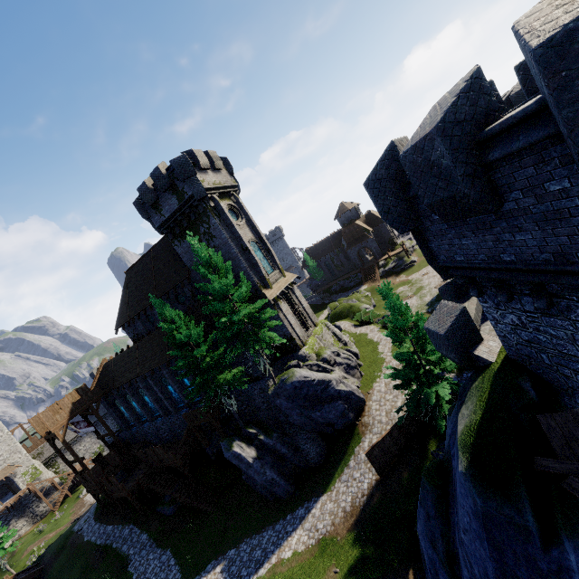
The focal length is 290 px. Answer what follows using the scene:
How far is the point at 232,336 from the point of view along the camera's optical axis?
2230 cm

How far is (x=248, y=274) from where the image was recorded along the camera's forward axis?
26.4 metres

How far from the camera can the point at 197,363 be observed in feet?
78.3

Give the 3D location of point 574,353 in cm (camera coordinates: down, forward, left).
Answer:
(139, 632, -621)

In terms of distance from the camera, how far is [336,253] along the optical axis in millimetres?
66312

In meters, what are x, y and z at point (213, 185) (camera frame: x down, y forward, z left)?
(-9.52, 26.38, 6.96)

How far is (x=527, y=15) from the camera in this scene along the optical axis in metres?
3.57

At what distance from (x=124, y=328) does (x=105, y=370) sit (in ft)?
23.5

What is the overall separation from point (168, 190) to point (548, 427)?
27.8m

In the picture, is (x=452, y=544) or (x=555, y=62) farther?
(x=452, y=544)

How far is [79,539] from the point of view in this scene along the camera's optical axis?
31.2 m

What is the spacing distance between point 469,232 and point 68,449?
40718 mm

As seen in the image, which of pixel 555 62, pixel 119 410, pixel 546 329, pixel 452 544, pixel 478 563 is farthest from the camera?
pixel 119 410

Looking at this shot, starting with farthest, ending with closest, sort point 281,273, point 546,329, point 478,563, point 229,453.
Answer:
point 281,273 → point 229,453 → point 478,563 → point 546,329

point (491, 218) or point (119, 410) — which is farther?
point (119, 410)

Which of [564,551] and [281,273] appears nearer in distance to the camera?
[564,551]

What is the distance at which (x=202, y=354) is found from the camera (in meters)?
23.0

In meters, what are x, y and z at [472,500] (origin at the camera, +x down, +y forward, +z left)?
(5.34, 7.32, -4.63)

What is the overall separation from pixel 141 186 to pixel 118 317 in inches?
705

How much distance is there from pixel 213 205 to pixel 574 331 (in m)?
24.9

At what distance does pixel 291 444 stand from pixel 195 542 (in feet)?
37.5

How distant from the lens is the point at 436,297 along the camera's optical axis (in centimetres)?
3847

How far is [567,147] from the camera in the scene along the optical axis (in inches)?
146
